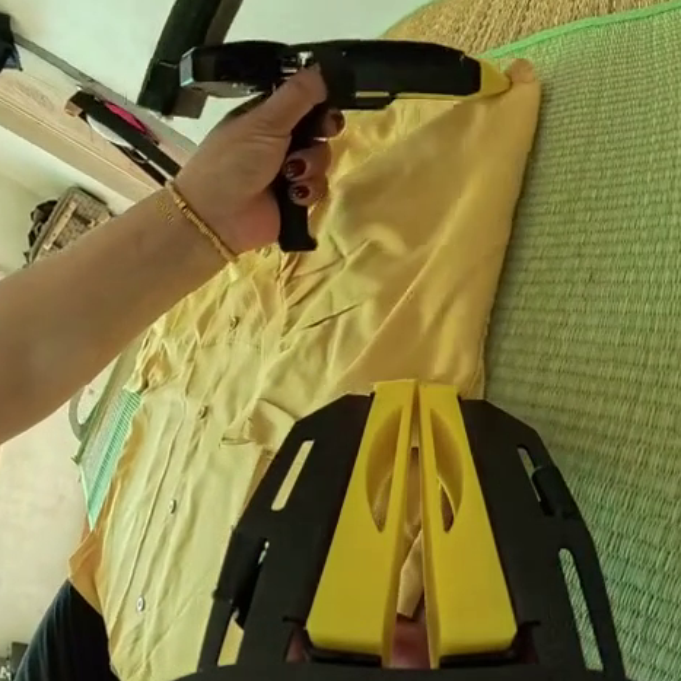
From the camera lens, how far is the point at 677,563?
107mm

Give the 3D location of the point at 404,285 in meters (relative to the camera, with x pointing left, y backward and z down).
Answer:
(-0.047, -0.301, -0.042)

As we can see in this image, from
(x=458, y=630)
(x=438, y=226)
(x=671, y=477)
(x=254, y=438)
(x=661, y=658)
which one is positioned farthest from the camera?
(x=254, y=438)

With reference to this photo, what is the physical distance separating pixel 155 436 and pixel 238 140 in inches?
23.04

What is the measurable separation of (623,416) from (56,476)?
15.413 ft

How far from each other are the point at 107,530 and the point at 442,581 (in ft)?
2.880

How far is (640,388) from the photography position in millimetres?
154

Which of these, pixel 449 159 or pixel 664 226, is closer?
pixel 664 226

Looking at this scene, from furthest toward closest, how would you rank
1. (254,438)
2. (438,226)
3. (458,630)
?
(254,438), (438,226), (458,630)

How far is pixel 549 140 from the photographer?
0.273 m

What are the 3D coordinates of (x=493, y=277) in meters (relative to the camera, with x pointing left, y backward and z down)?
(-0.094, -0.243, -0.041)

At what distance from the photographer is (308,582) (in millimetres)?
64

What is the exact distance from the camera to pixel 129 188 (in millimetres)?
2594

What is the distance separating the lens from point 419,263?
11.78 inches

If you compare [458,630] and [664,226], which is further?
[664,226]

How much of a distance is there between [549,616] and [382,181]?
39.6cm

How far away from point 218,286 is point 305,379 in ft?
1.399

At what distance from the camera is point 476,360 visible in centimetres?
22.2

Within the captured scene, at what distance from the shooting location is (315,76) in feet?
0.749

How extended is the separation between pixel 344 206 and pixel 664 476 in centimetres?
37.4

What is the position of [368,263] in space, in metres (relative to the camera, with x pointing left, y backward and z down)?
(-0.023, -0.351, -0.067)

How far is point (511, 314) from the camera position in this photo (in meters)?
0.232

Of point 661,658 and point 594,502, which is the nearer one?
point 661,658
